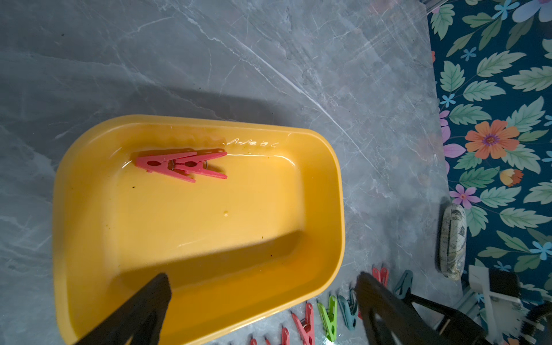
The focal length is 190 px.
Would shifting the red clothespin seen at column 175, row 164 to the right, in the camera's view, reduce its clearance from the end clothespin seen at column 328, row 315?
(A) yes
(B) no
A
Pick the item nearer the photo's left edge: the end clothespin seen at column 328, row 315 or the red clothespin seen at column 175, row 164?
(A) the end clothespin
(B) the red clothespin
B
